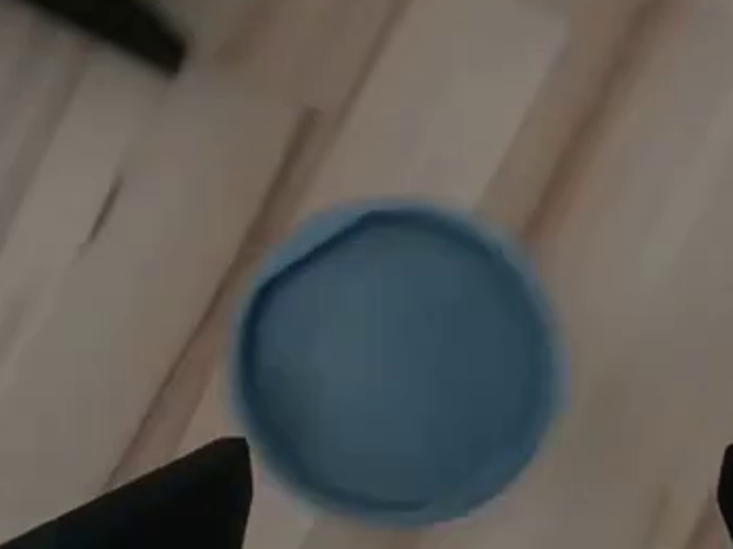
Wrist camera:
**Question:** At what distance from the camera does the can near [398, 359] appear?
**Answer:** 13.6 centimetres

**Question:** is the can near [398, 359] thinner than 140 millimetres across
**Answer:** Yes

